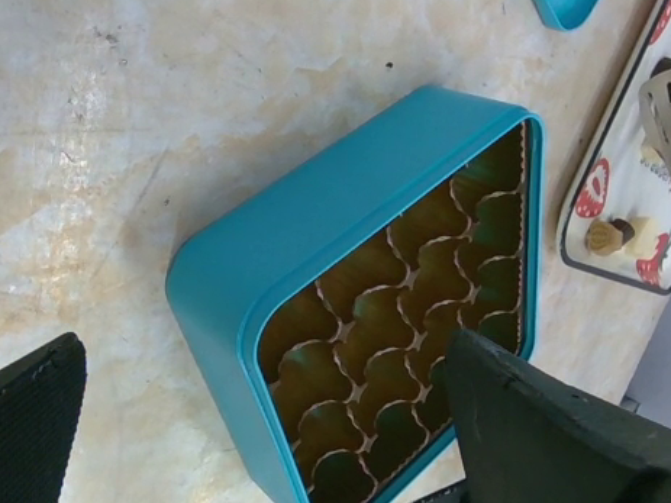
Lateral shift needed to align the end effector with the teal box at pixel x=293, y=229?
Right: 0.4 inches.
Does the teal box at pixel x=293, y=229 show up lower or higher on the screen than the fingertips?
Higher.
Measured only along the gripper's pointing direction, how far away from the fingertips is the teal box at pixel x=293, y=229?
3.5 inches.
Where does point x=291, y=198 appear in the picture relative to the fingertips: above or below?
Above.
